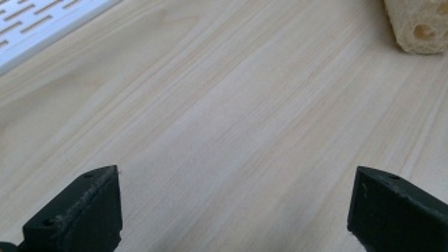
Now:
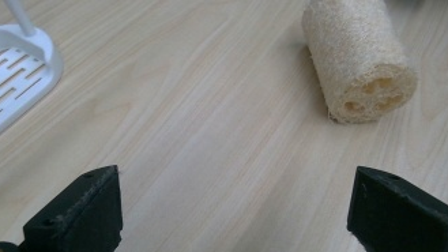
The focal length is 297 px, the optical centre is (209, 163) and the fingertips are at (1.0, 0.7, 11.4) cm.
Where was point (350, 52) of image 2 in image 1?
out of view
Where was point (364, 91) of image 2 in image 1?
[439, 11]
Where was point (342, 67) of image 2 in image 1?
out of view
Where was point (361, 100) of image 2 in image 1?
[434, 23]
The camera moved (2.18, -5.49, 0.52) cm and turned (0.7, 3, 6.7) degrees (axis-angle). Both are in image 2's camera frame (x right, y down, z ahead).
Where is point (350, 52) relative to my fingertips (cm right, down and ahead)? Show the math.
In image 1: out of view, so can't triangulate
Depth ≈ 16.0 cm
Right of the camera = (x - centre x) × depth / focal length = (350 - 209) × 16.0 / 297 = 7.6 cm
Down from the camera = (y - centre y) × depth / focal length = (52 - 163) × 16.0 / 297 = -6.0 cm
From the fingertips = (right, down, depth) - fingertips = (7.6, -6.0, 16.0) - (1.0, 0.7, 11.4) = (6.6, -6.7, 4.6) cm
Between the fingers? no
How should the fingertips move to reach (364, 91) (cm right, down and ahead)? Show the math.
In image 1: (439, 11)
Lens distortion: small
With the camera's turn undone = (439, 11) rotated by (-0.7, -3, -6.7) degrees = (396, -3)
Disparity in y = -3 - 91 = -94 px
Pixels from centre = -3 - 163 = -166 px
Depth = (focal length × move down - pixels from centre × move ahead) / disparity = (297 × (-5.49) - (-166) × 0.52) / (-94) = (-1630.53 - (-86.32)) / (-94) = -1544.21 / (-94) = 16.4 cm
Right of the camera = (x - centre x) × depth / focal length = (364 - 209) × 16.4 / 297 = 8.6 cm
Down from the camera = (y - centre y) × depth / focal length = (91 - 163) × 16.4 / 297 = -4.0 cm
From the fingertips = (right, down, depth) - fingertips = (8.6, -4.0, 16.4) - (1.0, 0.7, 11.4) = (7.6, -4.7, 5.0) cm
Between the fingers? no
